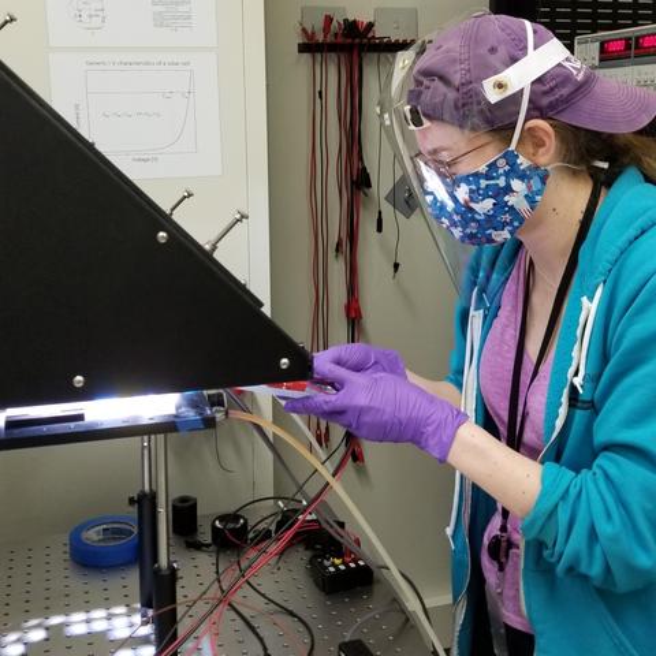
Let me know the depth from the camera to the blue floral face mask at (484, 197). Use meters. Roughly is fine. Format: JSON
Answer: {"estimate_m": 1.4}
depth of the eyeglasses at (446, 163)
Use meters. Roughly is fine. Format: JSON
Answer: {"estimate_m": 1.4}
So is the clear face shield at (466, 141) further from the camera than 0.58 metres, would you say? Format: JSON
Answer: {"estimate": true}
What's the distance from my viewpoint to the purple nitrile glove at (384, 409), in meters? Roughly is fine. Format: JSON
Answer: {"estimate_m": 1.4}
